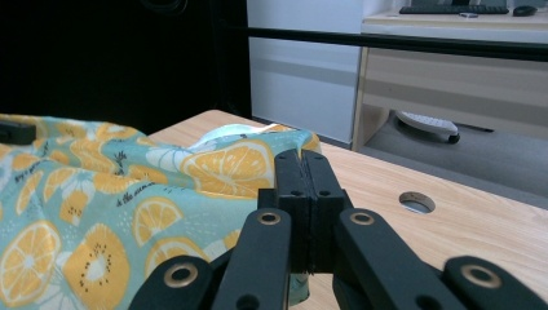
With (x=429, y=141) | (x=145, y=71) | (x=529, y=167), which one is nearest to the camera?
(x=145, y=71)

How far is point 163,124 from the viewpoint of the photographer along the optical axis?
1.30 m

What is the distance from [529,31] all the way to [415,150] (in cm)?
75.6

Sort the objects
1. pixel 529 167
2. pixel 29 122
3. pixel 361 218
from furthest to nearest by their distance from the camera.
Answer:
1. pixel 529 167
2. pixel 29 122
3. pixel 361 218

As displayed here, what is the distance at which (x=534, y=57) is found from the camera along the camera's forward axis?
787 millimetres

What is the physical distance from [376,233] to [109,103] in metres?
1.23

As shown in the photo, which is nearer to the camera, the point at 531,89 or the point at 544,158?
the point at 531,89

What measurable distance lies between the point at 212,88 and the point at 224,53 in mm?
194

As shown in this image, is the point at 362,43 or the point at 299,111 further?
the point at 299,111

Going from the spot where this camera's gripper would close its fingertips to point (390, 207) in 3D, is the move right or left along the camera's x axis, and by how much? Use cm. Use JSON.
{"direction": "right", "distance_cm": 16.2}

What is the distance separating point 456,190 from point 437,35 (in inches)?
38.04

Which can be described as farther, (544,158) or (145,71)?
(544,158)

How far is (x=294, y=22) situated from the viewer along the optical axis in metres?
1.42

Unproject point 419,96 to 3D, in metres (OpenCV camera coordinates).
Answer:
(0.681, -0.273, 1.306)

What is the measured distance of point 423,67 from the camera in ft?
4.08

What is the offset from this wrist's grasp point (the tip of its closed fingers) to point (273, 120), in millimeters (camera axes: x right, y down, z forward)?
(-10, -234, 1772)

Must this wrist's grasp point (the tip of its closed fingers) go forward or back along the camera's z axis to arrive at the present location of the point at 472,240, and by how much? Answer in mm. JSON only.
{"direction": "forward", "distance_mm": 235}

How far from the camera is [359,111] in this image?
1506 millimetres

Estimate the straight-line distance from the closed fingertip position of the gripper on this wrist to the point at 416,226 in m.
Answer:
0.33

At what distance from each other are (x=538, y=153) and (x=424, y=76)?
2.923ft

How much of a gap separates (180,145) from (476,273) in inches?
23.47

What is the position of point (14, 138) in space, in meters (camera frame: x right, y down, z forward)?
(-0.251, -0.015, 0.271)

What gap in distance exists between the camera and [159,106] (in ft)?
4.14

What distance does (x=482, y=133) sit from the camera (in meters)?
1.75

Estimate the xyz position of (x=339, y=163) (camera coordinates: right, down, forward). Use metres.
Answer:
(0.120, 0.016, 0.514)

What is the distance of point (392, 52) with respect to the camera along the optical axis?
1293 mm

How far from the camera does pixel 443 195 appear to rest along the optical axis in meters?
0.42
